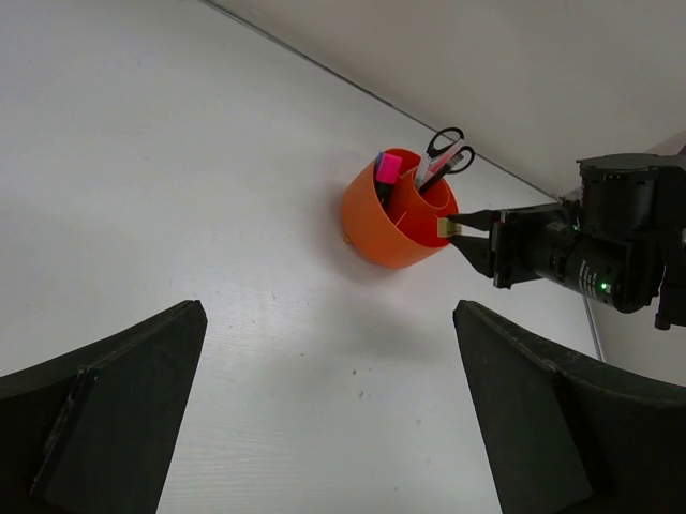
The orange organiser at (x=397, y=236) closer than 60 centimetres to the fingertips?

Yes.

